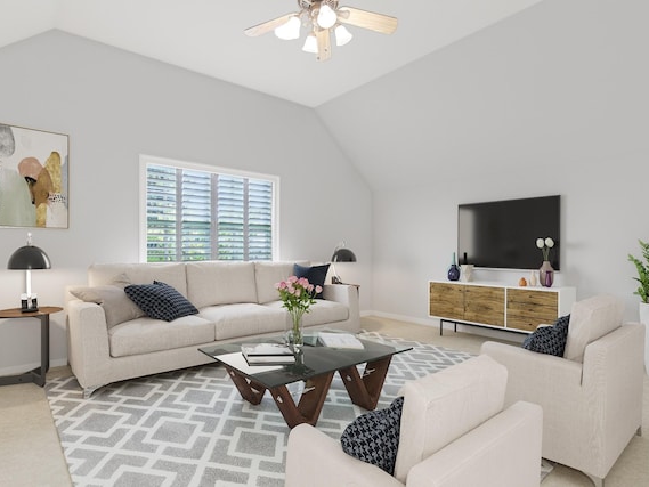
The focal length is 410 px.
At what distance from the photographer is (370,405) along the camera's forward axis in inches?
112

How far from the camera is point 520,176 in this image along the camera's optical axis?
4.93 meters

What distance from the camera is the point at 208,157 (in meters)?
4.92

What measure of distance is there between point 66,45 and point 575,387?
4918 millimetres

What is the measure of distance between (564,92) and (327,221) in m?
3.35

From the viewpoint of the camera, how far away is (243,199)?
530 centimetres

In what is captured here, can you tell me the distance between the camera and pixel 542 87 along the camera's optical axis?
3.94 metres

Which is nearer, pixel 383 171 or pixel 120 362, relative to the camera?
pixel 120 362

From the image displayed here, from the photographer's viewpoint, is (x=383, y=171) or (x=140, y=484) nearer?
(x=140, y=484)

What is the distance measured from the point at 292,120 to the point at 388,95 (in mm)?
1432

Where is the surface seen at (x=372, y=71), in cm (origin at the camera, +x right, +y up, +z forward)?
(55, 197, 465)

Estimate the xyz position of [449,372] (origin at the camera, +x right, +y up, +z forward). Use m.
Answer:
(0.36, -0.37, 1.16)

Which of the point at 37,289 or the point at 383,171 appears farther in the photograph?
the point at 383,171

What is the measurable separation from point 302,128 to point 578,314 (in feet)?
14.9

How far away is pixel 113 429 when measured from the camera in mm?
2540

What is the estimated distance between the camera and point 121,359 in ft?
10.4

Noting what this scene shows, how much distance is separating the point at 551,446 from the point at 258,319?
266cm

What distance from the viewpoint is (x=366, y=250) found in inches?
263

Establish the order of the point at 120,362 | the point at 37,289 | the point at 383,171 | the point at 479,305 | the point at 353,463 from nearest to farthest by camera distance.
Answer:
the point at 353,463, the point at 120,362, the point at 37,289, the point at 479,305, the point at 383,171

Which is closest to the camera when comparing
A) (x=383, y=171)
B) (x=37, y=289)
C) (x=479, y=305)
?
(x=37, y=289)

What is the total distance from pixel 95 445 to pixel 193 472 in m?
0.70

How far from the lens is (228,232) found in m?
5.17

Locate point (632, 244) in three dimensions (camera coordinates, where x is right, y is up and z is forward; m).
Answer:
(3.07, -0.01, 4.06)
